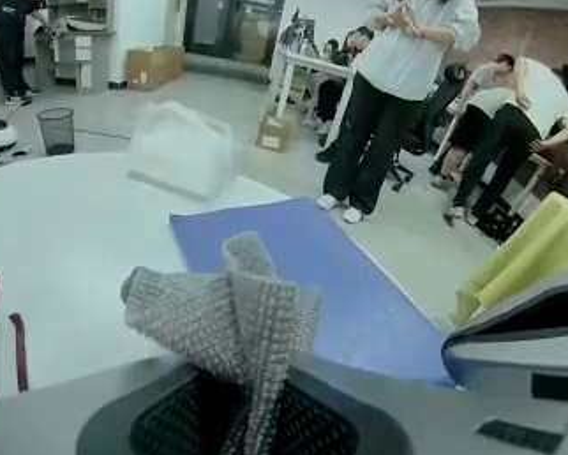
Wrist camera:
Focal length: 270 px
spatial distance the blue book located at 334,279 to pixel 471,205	273 centimeters
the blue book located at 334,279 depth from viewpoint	20 centimeters
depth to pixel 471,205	231 centimeters
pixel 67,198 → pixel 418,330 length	30 centimeters
